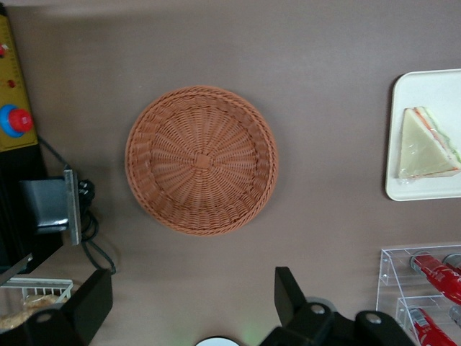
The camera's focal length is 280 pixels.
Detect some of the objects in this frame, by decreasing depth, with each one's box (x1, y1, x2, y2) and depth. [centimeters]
white wire basket: [0, 278, 73, 316]; 66.7 cm
clear acrylic rack: [376, 245, 461, 345]; 66.2 cm
red drink bottle: [409, 308, 457, 346]; 59.9 cm
brown wicker basket: [125, 86, 278, 236]; 58.4 cm
wrapped sandwich: [398, 107, 461, 179]; 56.9 cm
white rectangular tray: [385, 69, 461, 201]; 56.4 cm
red drink bottle: [410, 252, 461, 305]; 55.8 cm

